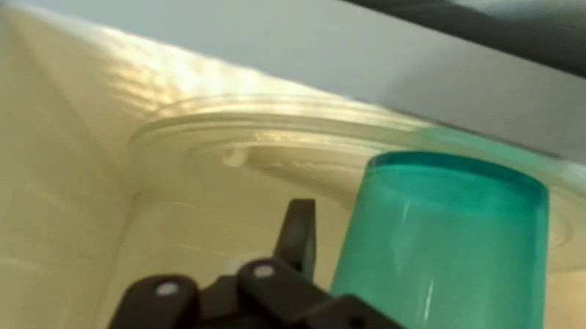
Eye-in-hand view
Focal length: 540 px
From the camera's point of view, is the green cup at (x=447, y=246) more than 13 inches away? Answer yes or no. -> no
From the camera's point of view, is the spot at pixel (x=442, y=84) more than 4 inches away? Answer yes or no. -> yes
From the camera's point of view, is the spot at pixel (x=267, y=27) more than 20 inches away? Answer yes or no. -> no
From the camera's point of view, is the spot at pixel (x=569, y=262) more than 6 inches away? Answer yes or no. -> yes
From the camera's point of view, is the spot at pixel (x=155, y=273) more than 10 inches away? Answer yes or no. -> yes
From the camera's point of view, is the spot at pixel (x=286, y=242) more than 8 inches away? Answer yes or no. -> no
